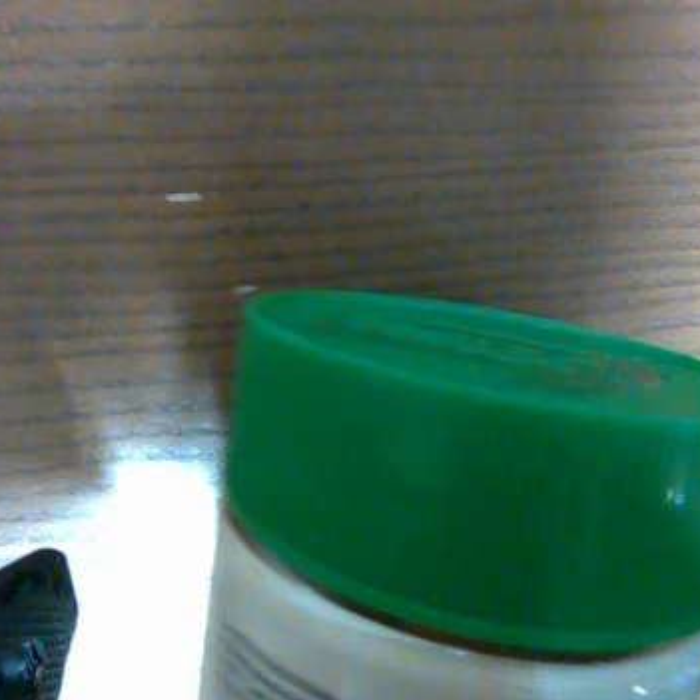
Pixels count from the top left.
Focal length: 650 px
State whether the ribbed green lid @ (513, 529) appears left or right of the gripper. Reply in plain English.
Right!
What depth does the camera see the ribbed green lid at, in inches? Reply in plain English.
Around 2.8 inches.
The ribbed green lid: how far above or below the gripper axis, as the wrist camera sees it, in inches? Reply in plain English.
It's 0.9 inches up.
